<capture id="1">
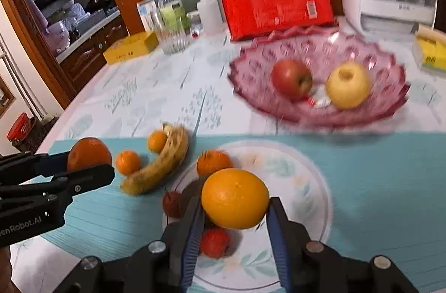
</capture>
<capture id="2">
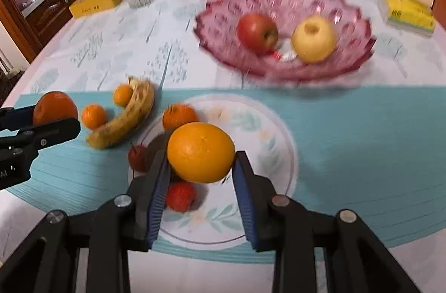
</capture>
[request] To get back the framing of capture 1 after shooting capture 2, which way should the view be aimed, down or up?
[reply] up
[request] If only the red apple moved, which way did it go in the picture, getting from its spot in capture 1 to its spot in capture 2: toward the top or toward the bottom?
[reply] toward the top
